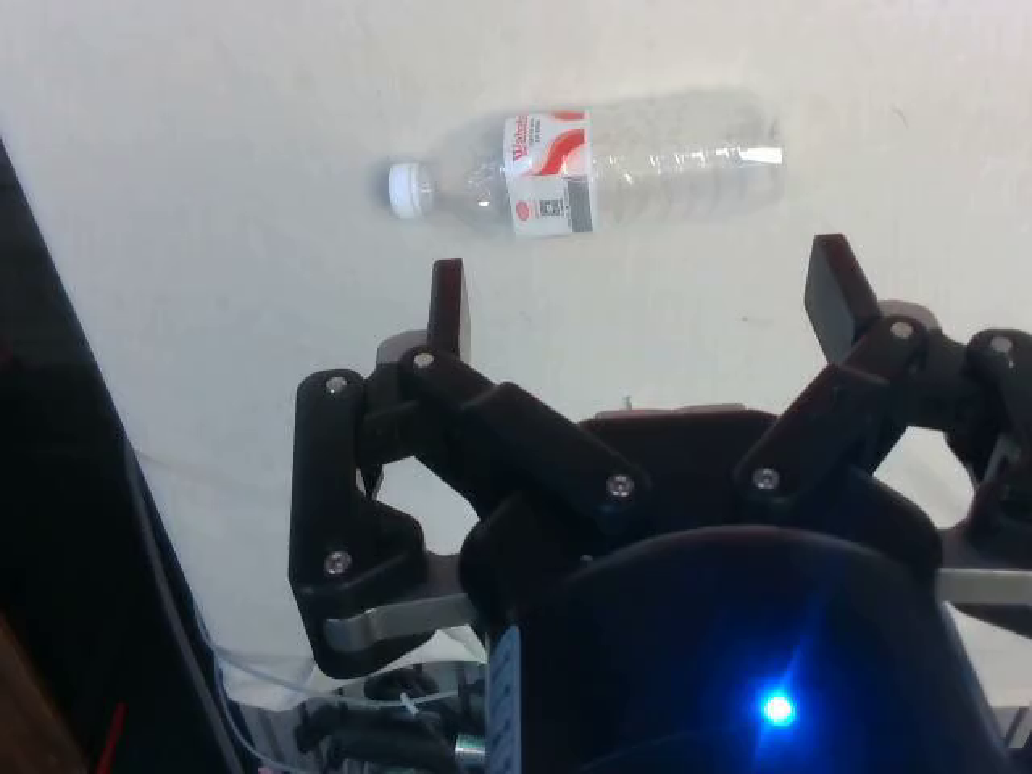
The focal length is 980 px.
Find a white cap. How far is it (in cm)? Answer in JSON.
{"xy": [410, 189], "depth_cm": 57.3}
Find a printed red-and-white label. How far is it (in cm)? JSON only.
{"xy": [545, 145], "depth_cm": 54.5}
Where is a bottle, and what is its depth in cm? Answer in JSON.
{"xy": [697, 153], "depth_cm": 53.9}
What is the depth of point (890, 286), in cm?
66.2
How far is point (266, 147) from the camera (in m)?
0.592
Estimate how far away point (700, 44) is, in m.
0.557
